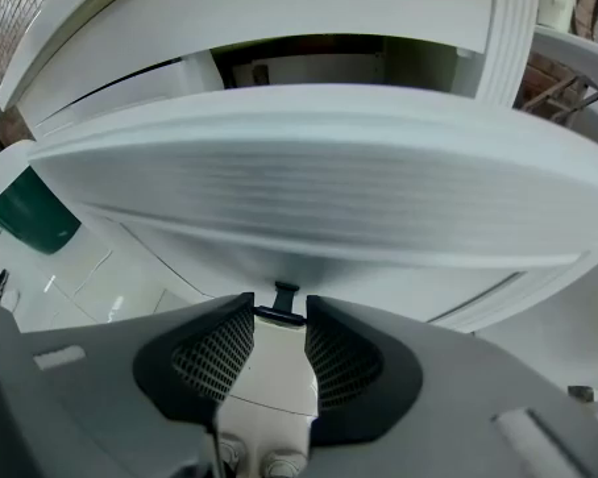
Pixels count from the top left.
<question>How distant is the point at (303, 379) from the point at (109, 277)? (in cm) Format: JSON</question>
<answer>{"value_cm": 86.7}</answer>
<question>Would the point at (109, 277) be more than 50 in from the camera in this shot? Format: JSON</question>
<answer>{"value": false}</answer>
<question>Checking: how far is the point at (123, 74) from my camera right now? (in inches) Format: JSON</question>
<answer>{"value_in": 5.6}</answer>
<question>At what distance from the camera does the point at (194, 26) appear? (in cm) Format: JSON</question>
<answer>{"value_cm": 10.7}</answer>
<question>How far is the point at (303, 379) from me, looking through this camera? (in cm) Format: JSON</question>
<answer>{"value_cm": 49.5}</answer>
